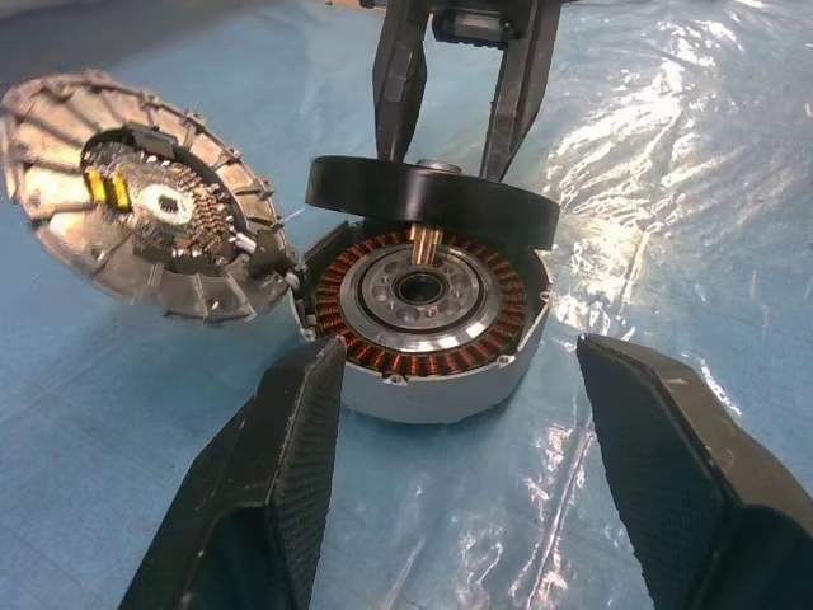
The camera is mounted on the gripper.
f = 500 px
The actual length of the rotor is close to 8 centimetres.
The estimated distance from the rotor to the motor housing is 5 centimetres.
